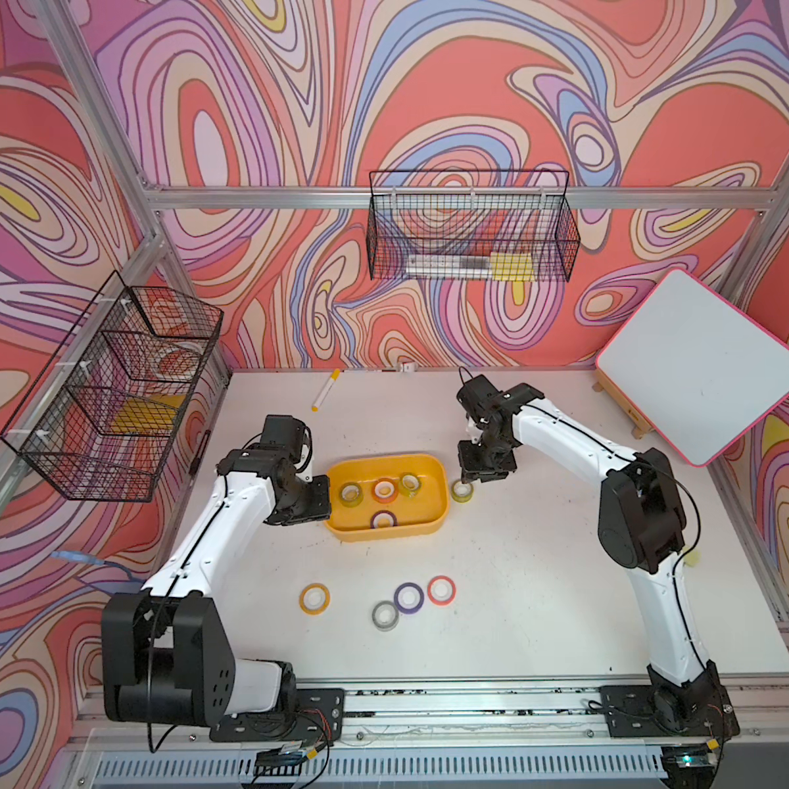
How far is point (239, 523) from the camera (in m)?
0.517
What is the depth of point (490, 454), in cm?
82.5
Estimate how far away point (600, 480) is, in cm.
58.3
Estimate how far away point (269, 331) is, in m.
1.170
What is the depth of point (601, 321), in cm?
115.6
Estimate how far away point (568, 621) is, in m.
0.845
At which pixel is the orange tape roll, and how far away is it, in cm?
(315, 598), 86.8 cm
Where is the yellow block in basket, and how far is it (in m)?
(140, 415), 0.730 m
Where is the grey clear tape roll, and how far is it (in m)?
(384, 615), 0.845 m
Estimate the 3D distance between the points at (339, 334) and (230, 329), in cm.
26.2
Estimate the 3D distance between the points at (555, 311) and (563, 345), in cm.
10.8
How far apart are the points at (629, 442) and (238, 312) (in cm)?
95.4
